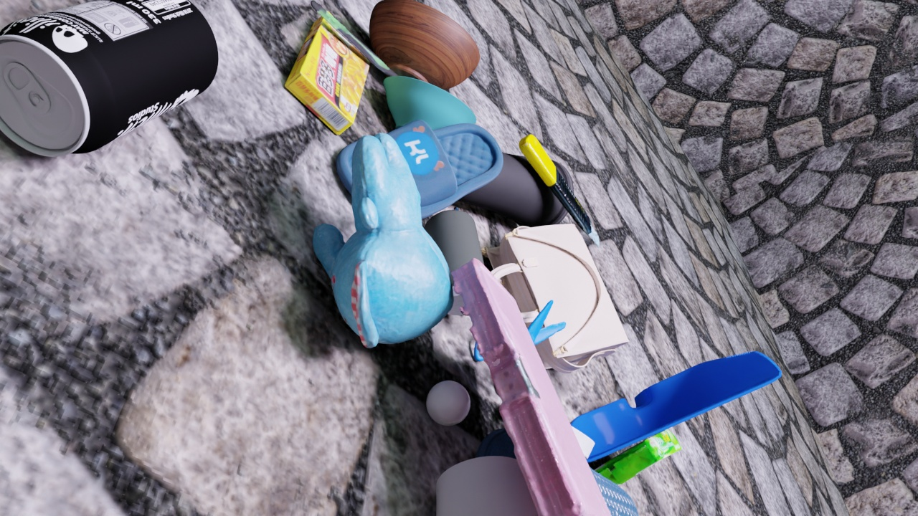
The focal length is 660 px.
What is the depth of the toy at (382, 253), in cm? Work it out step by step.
Edges: (357, 143), (430, 329)
Physical span across the line of sight ≈ 17.1 cm
Span in pixels = √((430 - 357)² + (329 - 143)²) = 200 px
Distance from the camera = focal length · physical span / span in pixels = 660 · 17.1 / 200 = 56.4 cm
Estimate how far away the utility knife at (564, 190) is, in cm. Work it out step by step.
Edges: (522, 138), (600, 240)
Physical span across the line of sight ≈ 17.1 cm
Span in pixels = √((600 - 522)² + (240 - 138)²) = 128 px
Distance from the camera = focal length · physical span / span in pixels = 660 · 17.1 / 128 = 88.2 cm
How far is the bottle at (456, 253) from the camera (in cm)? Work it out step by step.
Edges: (433, 215), (461, 314)
Physical span across the line of sight ≈ 11.1 cm
Span in pixels = √((461 - 433)² + (314 - 215)²) = 103 px
Distance from the camera = focal length · physical span / span in pixels = 660 · 11.1 / 103 = 71.1 cm
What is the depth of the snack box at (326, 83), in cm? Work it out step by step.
Edges: (320, 18), (340, 134)
Physical span across the line of sight ≈ 12.9 cm
Span in pixels = √((340 - 320)² + (134 - 18)²) = 118 px
Distance from the camera = focal length · physical span / span in pixels = 660 · 12.9 / 118 = 72.2 cm
